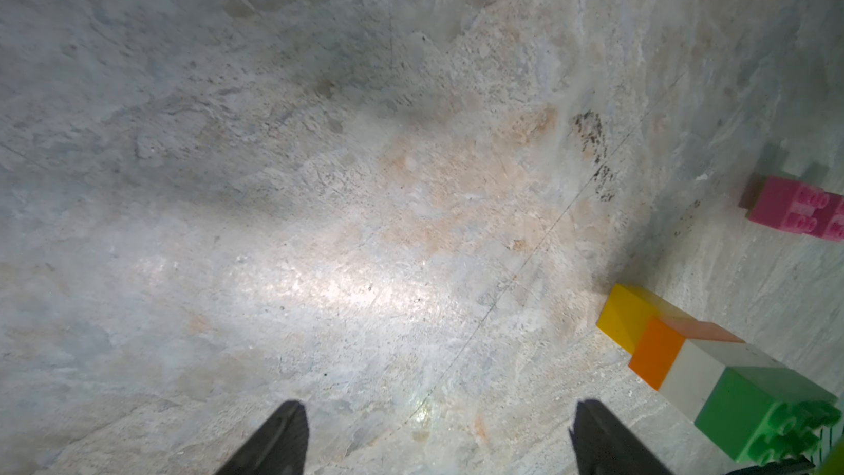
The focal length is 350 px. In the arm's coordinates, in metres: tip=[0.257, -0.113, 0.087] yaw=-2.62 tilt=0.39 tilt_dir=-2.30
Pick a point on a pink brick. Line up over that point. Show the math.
Pink brick: at (790, 200)
Going straight down, the gripper lands at: (378, 273)
Gap right in the picture ≈ 0.269 m
Gap up in the picture ≈ 0.012 m
Picture right, in the arm's axes = (cos(yaw), sin(yaw)) = (cos(-2.62), sin(-2.62)) = (-0.867, -0.498)
Picture up, in the arm's axes = (-sin(yaw), cos(yaw)) = (0.498, -0.867)
Move = gap right × picture right + gap up × picture up = 0.269 × (-0.867, -0.498) + 0.012 × (0.498, -0.867) = (-0.227, -0.144) m
Goal = tip + move = (0.257, -0.113) + (-0.227, -0.144) = (0.030, -0.257) m
Length of the move = √((-0.227)² + (-0.144)²) = 0.269 m
Lined up before moving (within 0.02 m)? 0.269 ≥ 0.02, so no
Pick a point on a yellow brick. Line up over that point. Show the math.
Yellow brick: at (633, 305)
Going straight down, the gripper lands at: (378, 273)
Gap right in the picture ≈ 0.153 m
Gap up in the picture ≈ -0.043 m
Picture right, in the arm's axes = (cos(yaw), sin(yaw)) = (cos(-2.62), sin(-2.62)) = (-0.867, -0.498)
Picture up, in the arm's axes = (-sin(yaw), cos(yaw)) = (0.498, -0.867)
Move = gap right × picture right + gap up × picture up = 0.153 × (-0.867, -0.498) + (-0.043) × (0.498, -0.867) = (-0.154, -0.039) m
Goal = tip + move = (0.257, -0.113) + (-0.154, -0.039) = (0.103, -0.152) m
Length of the move = √((-0.154)² + (-0.039)²) = 0.159 m
Lined up before moving (within 0.02 m)? 0.159 ≥ 0.02, so no
